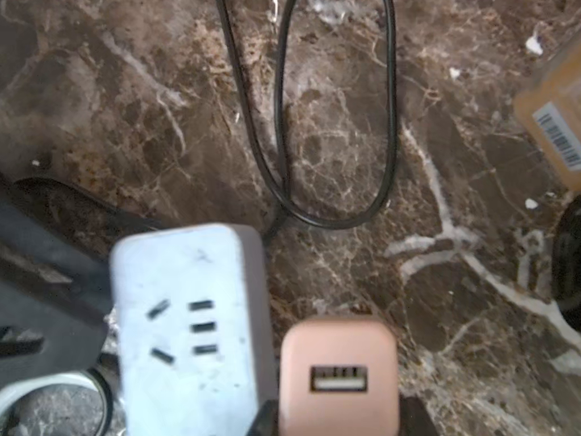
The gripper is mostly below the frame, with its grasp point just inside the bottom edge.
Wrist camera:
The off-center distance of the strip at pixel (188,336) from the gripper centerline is 49 mm to the left.
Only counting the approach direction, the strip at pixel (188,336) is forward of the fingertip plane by 28 mm.
